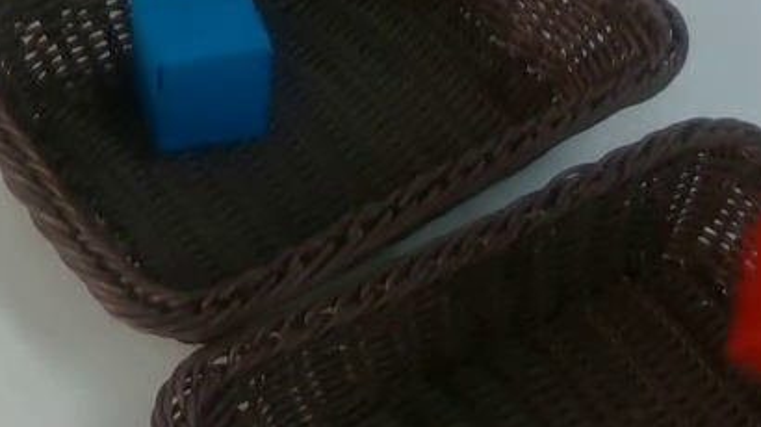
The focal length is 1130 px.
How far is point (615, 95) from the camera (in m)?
0.47
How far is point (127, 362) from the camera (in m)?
0.47
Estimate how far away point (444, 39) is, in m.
0.56
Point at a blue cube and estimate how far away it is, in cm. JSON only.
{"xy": [201, 39], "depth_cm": 46.9}
